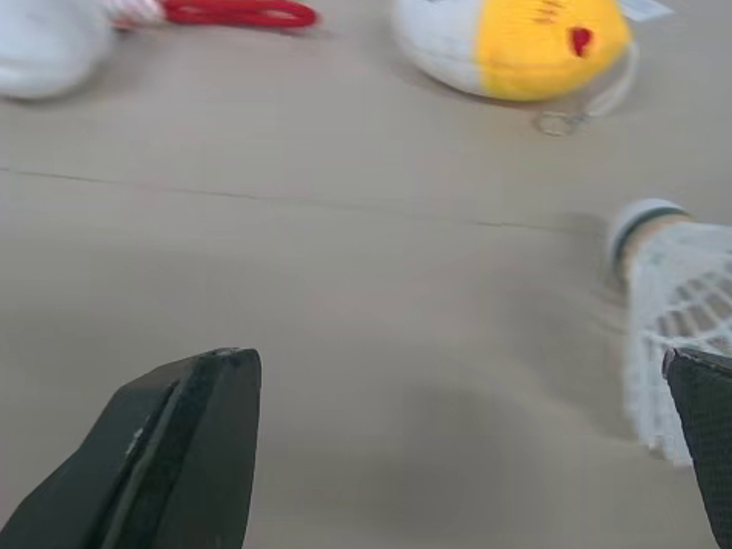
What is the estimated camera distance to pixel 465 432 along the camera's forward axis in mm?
123

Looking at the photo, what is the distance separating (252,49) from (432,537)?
0.740ft

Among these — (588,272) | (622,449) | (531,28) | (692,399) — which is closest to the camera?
(692,399)

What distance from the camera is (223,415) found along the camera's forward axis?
79 millimetres

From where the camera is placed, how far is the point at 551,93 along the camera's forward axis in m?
0.231

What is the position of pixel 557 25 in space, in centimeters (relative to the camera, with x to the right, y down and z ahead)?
(6.8, -8.8, 21.5)

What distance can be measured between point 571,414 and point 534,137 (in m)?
0.118

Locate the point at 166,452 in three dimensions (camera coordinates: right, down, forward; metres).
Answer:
(-0.021, 0.019, 0.064)

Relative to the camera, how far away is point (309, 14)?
11.18 inches

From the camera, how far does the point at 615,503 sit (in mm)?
106

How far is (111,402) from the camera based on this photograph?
0.073 meters

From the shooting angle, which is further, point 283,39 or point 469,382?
point 283,39

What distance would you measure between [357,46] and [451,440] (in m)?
0.200

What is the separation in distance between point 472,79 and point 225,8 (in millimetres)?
129

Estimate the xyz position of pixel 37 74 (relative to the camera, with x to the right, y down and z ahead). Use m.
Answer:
(-0.122, -0.074, 0.237)

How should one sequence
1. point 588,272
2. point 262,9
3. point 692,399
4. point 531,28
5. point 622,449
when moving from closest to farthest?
1. point 692,399
2. point 622,449
3. point 588,272
4. point 531,28
5. point 262,9

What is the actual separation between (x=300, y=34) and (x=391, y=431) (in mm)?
213

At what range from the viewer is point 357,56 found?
26.4 cm

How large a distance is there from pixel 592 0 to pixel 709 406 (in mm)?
180

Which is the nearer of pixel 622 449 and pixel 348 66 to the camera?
pixel 622 449

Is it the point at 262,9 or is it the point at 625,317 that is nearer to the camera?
the point at 625,317

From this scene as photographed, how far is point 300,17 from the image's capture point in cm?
28.4

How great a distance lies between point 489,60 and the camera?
0.222 meters
